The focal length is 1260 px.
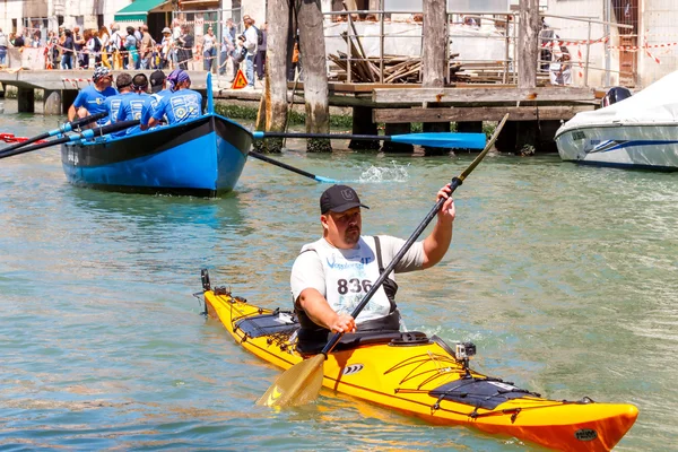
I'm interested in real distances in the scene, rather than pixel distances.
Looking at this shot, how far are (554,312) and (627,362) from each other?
1.47 metres

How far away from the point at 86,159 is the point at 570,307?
849cm

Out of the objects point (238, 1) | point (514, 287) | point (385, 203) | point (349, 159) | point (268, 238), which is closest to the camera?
point (514, 287)

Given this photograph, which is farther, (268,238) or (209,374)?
(268,238)

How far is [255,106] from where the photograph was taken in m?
27.5

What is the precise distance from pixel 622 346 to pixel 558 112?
1264cm

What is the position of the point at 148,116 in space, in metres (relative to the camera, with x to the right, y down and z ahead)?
(-2.29, -1.31, 15.12)

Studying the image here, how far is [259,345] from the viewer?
7.97 meters

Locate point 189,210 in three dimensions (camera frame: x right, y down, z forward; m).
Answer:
(-1.76, -0.18, 14.77)

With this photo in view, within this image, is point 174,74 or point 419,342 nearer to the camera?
point 419,342

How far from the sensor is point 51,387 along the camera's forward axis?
748cm

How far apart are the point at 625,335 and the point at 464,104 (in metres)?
12.7

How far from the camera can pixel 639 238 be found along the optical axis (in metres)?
12.8

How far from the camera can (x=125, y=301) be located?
9.79 metres

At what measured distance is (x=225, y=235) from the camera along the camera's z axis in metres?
13.1

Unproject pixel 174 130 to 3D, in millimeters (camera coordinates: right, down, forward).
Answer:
(-1939, -1126, 14820)

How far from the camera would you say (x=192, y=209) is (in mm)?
14852

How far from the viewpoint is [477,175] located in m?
17.9

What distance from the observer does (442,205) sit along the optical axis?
22.6ft

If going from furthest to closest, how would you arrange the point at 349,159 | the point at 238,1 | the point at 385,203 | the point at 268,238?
the point at 238,1, the point at 349,159, the point at 385,203, the point at 268,238

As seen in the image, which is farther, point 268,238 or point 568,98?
point 568,98

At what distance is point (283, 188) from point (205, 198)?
1580 millimetres

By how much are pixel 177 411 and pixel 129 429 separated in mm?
435
